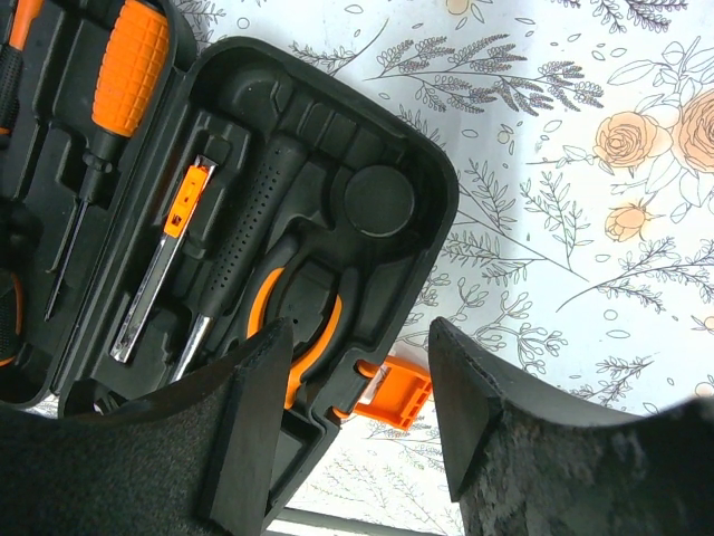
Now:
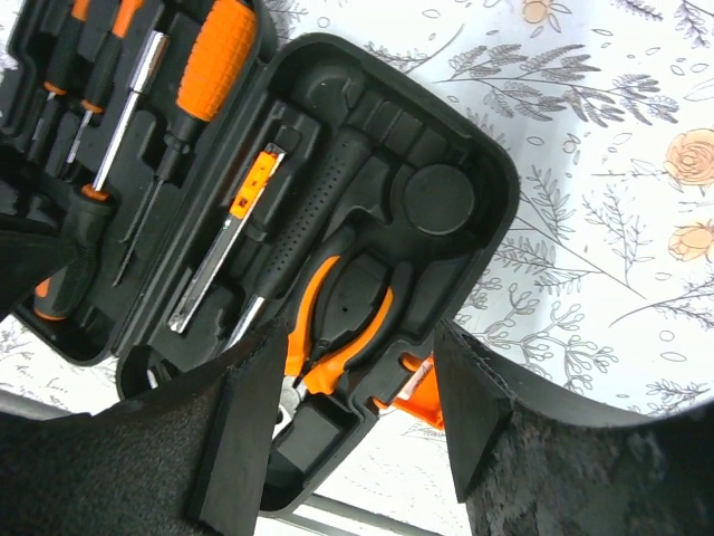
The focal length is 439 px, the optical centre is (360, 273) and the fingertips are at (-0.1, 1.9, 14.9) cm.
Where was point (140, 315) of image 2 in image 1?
[78, 348]
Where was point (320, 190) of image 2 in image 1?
[257, 201]
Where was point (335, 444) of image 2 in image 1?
[299, 459]
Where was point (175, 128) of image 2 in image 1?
[93, 146]
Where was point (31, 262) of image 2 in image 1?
out of view
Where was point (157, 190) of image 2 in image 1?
[82, 214]
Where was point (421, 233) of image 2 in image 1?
[365, 237]
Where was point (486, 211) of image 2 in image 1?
[428, 209]
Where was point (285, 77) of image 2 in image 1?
[206, 85]
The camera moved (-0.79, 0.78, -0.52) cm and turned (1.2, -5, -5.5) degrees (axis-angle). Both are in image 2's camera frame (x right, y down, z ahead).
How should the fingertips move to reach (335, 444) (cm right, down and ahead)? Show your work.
In image 1: (299, 459)
Lens distortion: small
Without the rotation = (299, 459) rotated by (-1.2, 5, 5.5) degrees = (319, 463)
Disparity in y = 463 − 444 = 19 px
Pixels from centre = 463 − 273 = 190 px
Depth = (focal length × move down − pixels from centre × move ahead) ÷ disparity = (439 × 0.78 − 190 × (-0.52)) ÷ 19 = (342.42 − (-98.8)) ÷ 19 = 441.22 ÷ 19 = 23.2 cm
Right of the camera = (x − centre x) × depth ÷ focal length = (335 − 360) × 23.2 ÷ 439 = -1.3 cm
Down from the camera = (y − centre y) × depth ÷ focal length = (444 − 273) × 23.2 ÷ 439 = 9.0 cm
Offset = (right, down, depth) − fingertips = (-1.3, 9.0, 23.2) − (-0.1, 1.9, 14.9) = (-1.2, 7.1, 8.3) cm
Would the fingertips close on that exact spot? no
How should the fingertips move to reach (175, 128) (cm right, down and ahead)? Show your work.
In image 1: (93, 146)
Lens distortion: small
Without the rotation = (93, 146) rotated by (-1.2, 5, 5.5) degrees = (156, 140)
Disparity in x = 156 − 175 = -19 px
Pixels from centre = 156 − 360 = -204 px
Depth = (focal length × move right − pixels from centre × move ahead) ÷ disparity = (439 × (-0.79) − (-204) × (-0.52)) ÷ (-19) = (-346.81 − 106.08) ÷ (-19) = -452.89 ÷ (-19) = 23.8 cm
Right of the camera ≈ -10.2 cm
Down from the camera ≈ -7.9 cm
Offset = (right, down, depth) − fingertips = (-10.2, -7.9, 23.8) − (-0.1, 1.9, 14.9) = (-10.1, -9.8, 8.9) cm
Would the fingertips close on that exact spot? no
